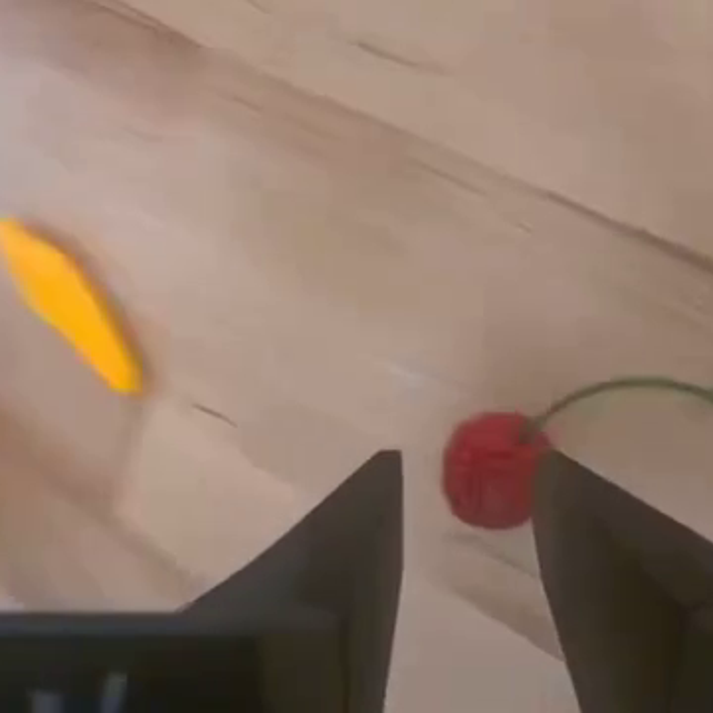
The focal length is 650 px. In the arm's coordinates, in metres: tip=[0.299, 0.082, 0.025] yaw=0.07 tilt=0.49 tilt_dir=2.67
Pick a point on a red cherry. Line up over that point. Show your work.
Red cherry: at (496, 446)
Spot straight below the gripper: (529, 429)
Gap right in the picture: about -0.006 m
Gap up in the picture: about -0.004 m
Picture right, in the arm's axes = (cos(yaw), sin(yaw)) = (cos(0.07), sin(0.07)) = (0.998, 0.070)
Picture up, in the arm's axes = (-sin(yaw), cos(yaw)) = (-0.070, 0.998)
Move = gap right * picture right + gap up * picture up = -0.006 * (0.998, 0.070) + (-0.004) * (-0.070, 0.998) = (-0.006, -0.004) m
Target = tip + move = (0.299, 0.082) + (-0.006, -0.004) = (0.293, 0.078) m
Length of the move = sqrt((-0.006)^2 + (-0.004)^2) = 0.007 m
Already lined up (within 0.02 m)? 0.007 < 0.02, so yes
